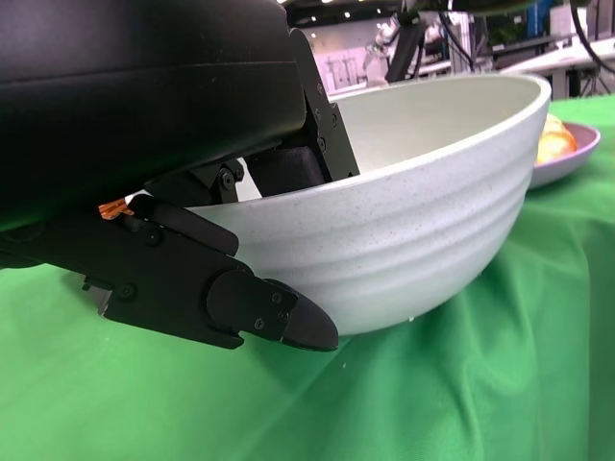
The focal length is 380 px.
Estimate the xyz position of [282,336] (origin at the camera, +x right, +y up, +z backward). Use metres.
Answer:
(-0.010, -0.033, -0.119)

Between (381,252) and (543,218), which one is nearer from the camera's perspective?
(381,252)

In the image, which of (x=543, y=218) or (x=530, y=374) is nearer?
(x=530, y=374)

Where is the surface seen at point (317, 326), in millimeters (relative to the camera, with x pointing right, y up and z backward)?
(1, -32, -128)

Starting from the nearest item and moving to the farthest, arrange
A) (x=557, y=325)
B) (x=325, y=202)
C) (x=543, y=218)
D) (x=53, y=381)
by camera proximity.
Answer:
(x=325, y=202) < (x=557, y=325) < (x=53, y=381) < (x=543, y=218)

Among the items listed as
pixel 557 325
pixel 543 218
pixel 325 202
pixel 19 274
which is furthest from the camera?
pixel 19 274

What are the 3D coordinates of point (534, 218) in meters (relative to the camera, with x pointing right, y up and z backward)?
(0.149, 0.009, -0.251)

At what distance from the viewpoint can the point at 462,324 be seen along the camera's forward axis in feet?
0.556

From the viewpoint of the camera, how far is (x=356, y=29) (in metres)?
5.927

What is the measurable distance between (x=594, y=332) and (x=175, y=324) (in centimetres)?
18.7

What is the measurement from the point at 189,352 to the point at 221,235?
12.8 cm

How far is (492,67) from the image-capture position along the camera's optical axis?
2.779 m

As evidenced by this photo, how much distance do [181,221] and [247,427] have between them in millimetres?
100

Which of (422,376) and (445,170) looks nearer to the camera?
(445,170)

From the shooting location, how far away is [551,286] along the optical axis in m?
0.192

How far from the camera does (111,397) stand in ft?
0.628

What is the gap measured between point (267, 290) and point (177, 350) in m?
0.131

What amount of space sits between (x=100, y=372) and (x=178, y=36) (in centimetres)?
20.8

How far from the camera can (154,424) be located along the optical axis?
0.549 ft

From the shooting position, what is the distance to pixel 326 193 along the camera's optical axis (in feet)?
0.381

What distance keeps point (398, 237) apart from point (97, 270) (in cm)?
9.1

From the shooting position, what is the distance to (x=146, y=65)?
68 mm

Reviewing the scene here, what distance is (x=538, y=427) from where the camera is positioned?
0.144 meters
